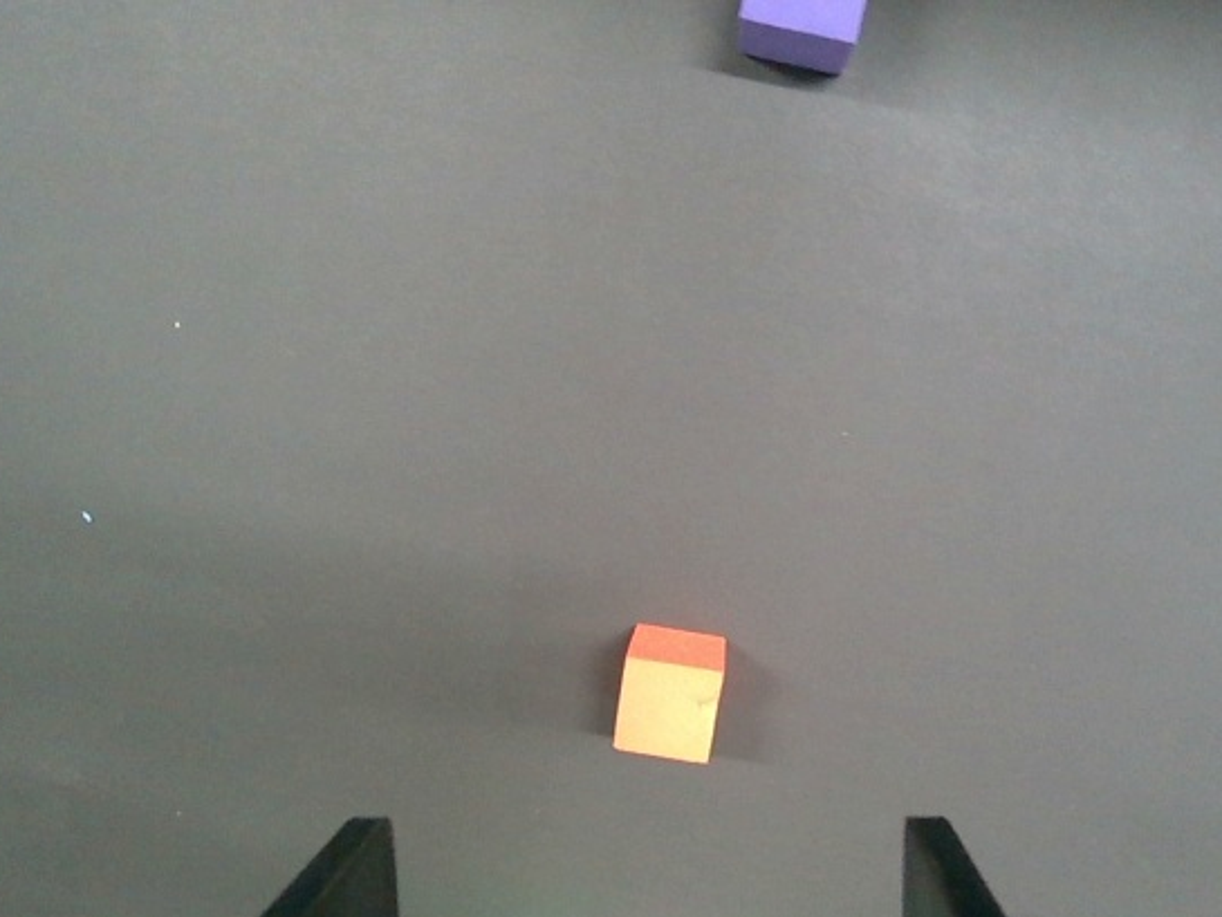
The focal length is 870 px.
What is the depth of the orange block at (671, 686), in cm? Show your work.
True size ≈ 8.1 cm
Edge pixels: (659, 757), (681, 631)
Size in the image = √((681 - 659)² + (757 - 631)²) = 128 px
Distance = focal length × true size / size in the image = 870 × 8.1 / 128 = 55.1 cm
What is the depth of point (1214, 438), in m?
0.532
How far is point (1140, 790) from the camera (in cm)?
58.8
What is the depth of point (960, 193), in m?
0.506
